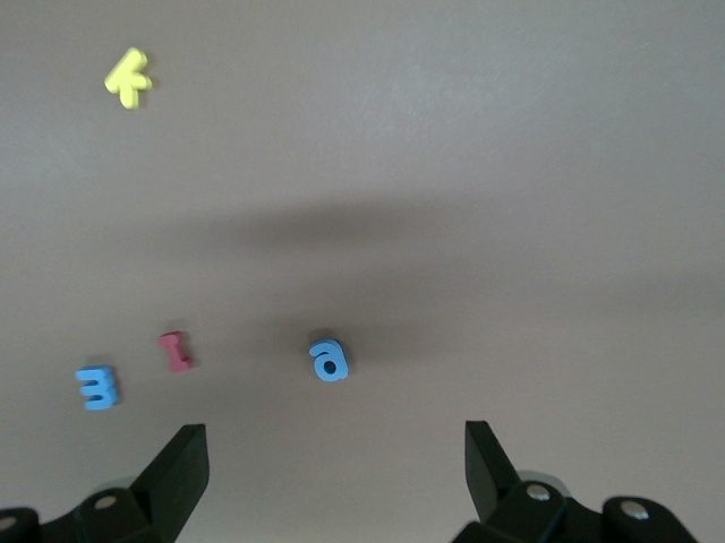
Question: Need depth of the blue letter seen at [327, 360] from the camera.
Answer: 13.4 inches

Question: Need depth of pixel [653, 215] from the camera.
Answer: 12.1 inches

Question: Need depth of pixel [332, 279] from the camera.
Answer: 13.0 inches

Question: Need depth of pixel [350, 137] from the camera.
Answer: 11.9 inches

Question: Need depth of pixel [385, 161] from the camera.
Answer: 12.0 inches

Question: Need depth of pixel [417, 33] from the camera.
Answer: 11.2 inches

